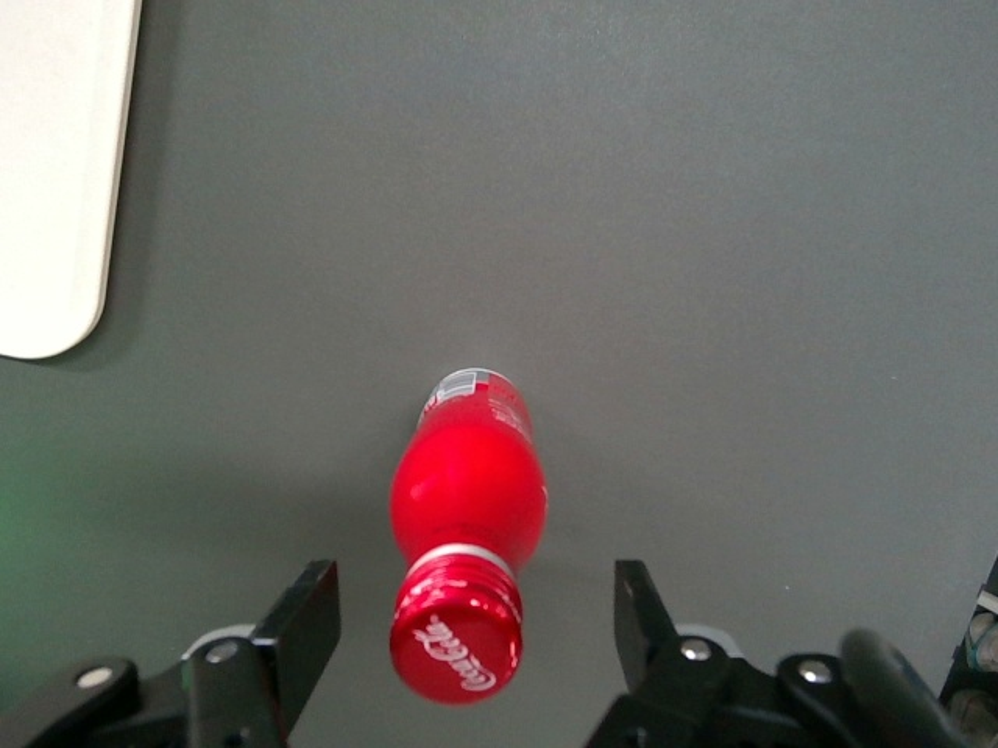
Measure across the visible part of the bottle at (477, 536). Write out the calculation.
Actual size: about 4.0 cm
Edge pixels: (396, 536), (540, 536)
Size in pixels = 540 - 396 = 144 px
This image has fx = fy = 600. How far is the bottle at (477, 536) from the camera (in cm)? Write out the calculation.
Distance = focal length * actual size / size in pixels = 600 * 4.0 / 144 = 16.7 cm
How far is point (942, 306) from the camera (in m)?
0.313
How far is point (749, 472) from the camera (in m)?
0.323
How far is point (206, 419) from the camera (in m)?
0.297
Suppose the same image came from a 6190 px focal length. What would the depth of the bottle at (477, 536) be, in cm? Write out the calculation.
Distance = focal length * actual size / size in pixels = 6190 * 4.0 / 144 = 171.9 cm
